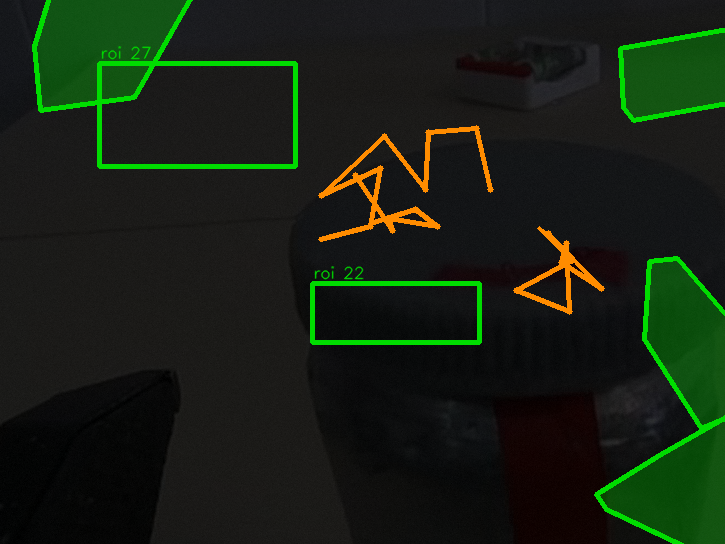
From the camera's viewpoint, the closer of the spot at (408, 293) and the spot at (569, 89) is the spot at (408, 293).
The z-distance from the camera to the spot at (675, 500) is 0.084 meters.
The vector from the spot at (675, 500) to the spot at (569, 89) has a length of 0.486 meters.
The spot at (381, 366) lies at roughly 0.078 meters from the camera.
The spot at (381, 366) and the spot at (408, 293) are 0.007 meters apart.
